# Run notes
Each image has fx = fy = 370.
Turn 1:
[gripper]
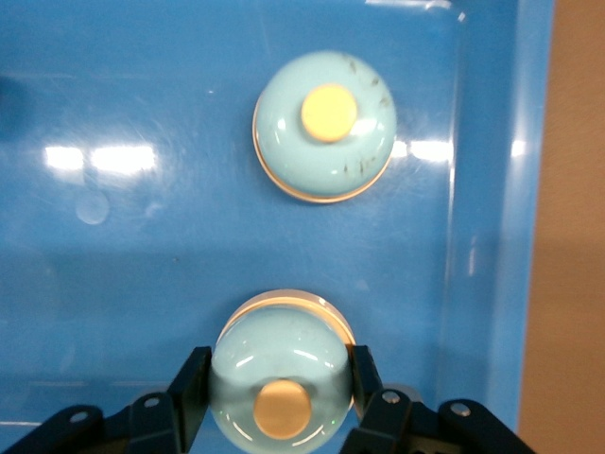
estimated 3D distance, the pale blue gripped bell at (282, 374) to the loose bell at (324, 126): 8.8 cm
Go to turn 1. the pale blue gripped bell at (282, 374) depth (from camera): 12.7 cm
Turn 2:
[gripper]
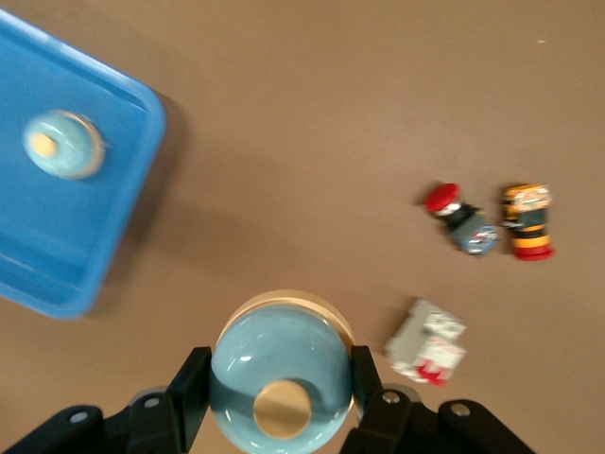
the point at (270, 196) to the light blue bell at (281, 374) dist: 27.7 cm
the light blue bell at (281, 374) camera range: 12.9 cm
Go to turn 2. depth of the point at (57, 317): 38.4 cm
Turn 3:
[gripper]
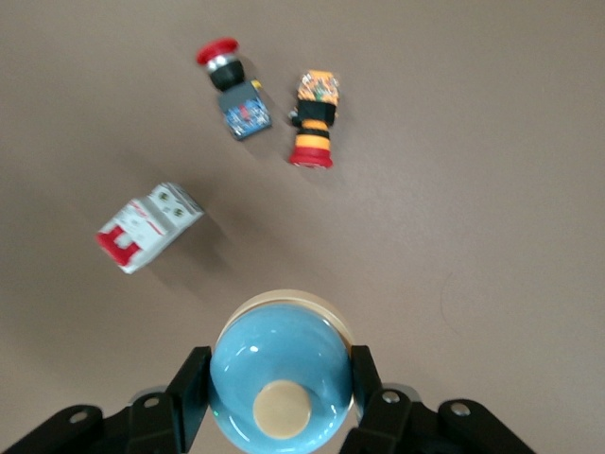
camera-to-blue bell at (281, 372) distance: 12.6 cm
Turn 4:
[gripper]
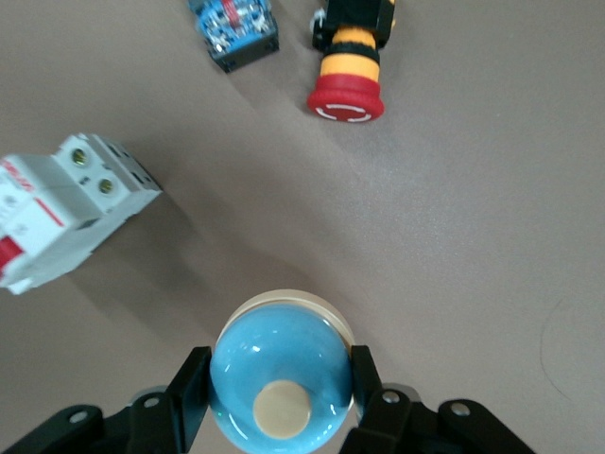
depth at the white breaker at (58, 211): 14.4 cm
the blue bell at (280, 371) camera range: 12.5 cm
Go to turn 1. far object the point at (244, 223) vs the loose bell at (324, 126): The point at (244, 223)
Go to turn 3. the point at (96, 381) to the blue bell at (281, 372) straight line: 33.2 cm
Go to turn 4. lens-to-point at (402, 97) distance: 19.8 cm
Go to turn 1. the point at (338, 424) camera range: 13.3 cm
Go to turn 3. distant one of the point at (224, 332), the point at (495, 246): The point at (495, 246)
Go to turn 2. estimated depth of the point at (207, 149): 37.9 cm
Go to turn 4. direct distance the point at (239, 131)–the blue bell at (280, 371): 13.0 cm
